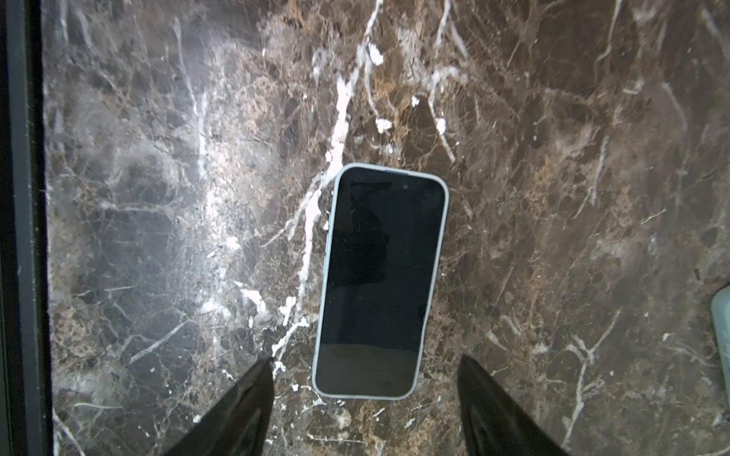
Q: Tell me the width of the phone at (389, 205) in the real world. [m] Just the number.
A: 0.077
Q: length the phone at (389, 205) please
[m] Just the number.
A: 0.155
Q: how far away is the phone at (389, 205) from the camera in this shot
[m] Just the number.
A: 0.166
